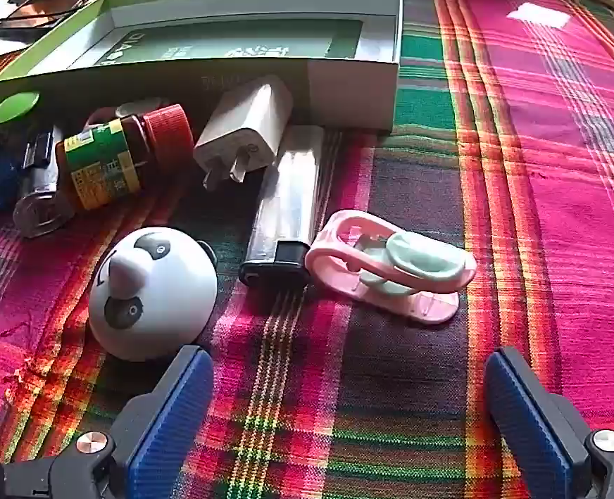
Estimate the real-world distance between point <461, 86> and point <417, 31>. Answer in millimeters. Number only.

82

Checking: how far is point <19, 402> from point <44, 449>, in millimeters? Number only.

21

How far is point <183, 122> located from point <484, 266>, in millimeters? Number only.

127

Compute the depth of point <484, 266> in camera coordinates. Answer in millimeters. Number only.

140

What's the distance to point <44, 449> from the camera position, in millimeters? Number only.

107

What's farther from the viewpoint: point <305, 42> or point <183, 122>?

point <305, 42>

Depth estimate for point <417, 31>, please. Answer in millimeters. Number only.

265

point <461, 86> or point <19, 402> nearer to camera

point <19, 402>

